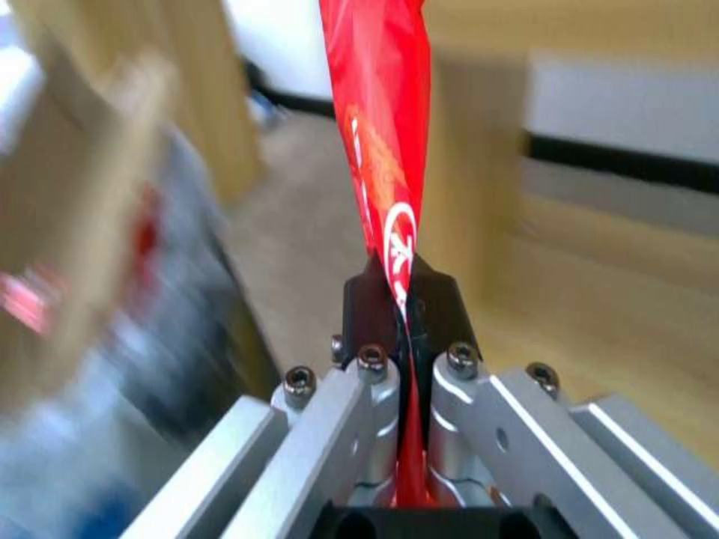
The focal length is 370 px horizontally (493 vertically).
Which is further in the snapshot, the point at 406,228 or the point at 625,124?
the point at 625,124

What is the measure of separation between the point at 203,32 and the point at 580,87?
87.0 cm

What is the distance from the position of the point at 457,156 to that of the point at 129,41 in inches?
28.06

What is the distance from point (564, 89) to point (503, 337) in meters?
0.55

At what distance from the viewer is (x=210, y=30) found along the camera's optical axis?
88.4 centimetres

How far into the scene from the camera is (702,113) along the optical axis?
699 mm

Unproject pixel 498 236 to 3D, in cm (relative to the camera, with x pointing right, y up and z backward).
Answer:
(22.7, 4.2, -59.9)

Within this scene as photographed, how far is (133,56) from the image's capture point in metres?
0.75

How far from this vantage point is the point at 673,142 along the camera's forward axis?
742mm

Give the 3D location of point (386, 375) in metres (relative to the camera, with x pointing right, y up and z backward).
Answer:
(0.007, -0.021, -0.096)

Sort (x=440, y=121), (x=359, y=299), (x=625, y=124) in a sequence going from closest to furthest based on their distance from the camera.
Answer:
(x=359, y=299), (x=440, y=121), (x=625, y=124)

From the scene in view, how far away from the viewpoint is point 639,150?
2.543 ft

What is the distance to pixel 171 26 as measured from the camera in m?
0.80

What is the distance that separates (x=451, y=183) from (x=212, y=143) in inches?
29.89

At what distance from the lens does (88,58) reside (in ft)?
2.23

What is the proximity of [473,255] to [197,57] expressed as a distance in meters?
0.75

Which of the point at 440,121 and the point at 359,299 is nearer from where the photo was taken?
the point at 359,299

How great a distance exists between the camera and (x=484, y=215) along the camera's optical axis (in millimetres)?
522

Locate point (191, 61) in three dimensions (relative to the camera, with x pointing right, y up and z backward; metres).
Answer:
(-0.401, 0.370, -0.856)

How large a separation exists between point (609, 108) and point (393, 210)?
874 mm

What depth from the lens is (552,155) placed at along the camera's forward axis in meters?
0.86

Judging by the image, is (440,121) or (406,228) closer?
(406,228)

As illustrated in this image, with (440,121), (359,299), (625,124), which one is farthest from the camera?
(625,124)
